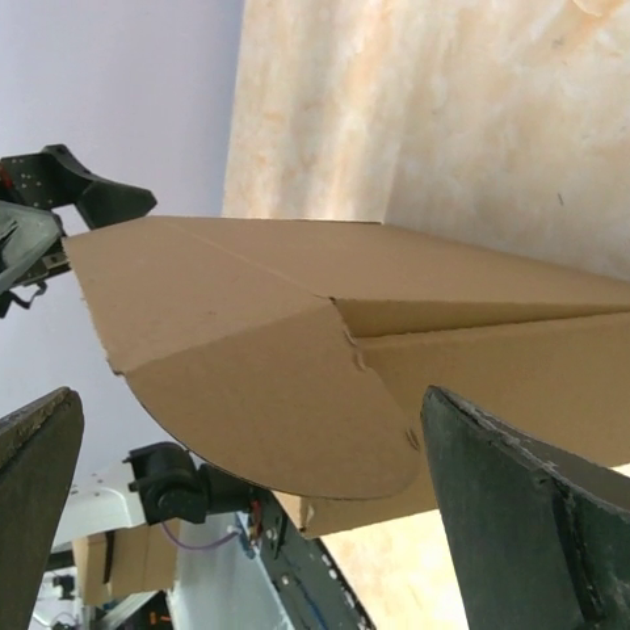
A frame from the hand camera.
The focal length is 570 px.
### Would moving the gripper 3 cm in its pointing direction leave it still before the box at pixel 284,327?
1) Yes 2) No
2

